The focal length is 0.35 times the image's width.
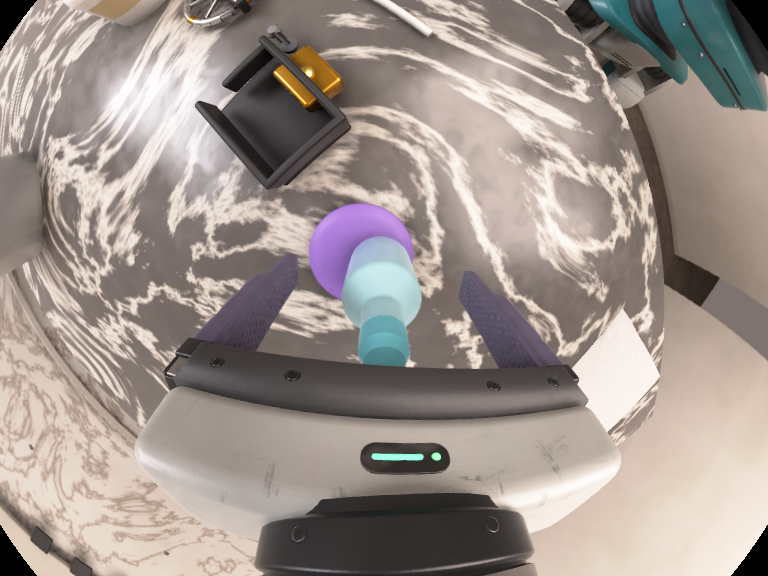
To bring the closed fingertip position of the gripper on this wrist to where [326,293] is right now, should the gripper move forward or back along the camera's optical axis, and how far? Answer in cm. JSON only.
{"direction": "forward", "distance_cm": 9.7}

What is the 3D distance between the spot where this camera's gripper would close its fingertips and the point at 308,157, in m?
0.123

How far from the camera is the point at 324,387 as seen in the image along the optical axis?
0.221 ft

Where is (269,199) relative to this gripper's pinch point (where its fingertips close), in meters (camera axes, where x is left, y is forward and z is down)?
(0.118, 0.051, -0.084)

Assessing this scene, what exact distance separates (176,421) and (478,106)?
31.6 centimetres

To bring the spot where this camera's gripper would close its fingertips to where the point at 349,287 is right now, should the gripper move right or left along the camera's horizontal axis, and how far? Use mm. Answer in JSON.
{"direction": "left", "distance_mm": 22}

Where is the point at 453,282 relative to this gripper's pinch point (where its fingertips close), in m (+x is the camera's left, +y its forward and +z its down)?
(-0.082, 0.096, 0.003)

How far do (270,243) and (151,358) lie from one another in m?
0.345

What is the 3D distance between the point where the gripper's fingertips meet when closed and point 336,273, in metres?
0.087

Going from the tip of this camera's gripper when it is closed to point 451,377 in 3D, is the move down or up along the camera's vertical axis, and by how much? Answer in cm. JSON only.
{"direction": "down", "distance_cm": 3.6}

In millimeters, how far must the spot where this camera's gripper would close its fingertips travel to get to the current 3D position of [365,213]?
81

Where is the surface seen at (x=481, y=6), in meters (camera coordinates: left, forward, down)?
(-0.107, 0.168, -0.309)

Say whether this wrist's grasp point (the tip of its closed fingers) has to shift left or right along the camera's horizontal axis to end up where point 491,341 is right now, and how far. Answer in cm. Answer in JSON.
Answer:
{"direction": "right", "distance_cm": 6.6}

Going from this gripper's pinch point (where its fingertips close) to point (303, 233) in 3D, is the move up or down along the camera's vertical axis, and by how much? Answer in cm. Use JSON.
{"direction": "up", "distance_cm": 4.9}

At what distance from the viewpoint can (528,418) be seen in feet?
0.198

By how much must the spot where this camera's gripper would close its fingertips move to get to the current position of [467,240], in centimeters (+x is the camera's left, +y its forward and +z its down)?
(-9.3, 7.6, -4.3)

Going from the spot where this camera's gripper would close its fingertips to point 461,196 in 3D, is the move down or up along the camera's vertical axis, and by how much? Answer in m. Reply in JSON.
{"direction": "up", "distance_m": 0.086}

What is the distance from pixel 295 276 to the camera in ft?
0.645

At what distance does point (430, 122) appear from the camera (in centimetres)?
23.2

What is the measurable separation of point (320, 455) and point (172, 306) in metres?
0.389
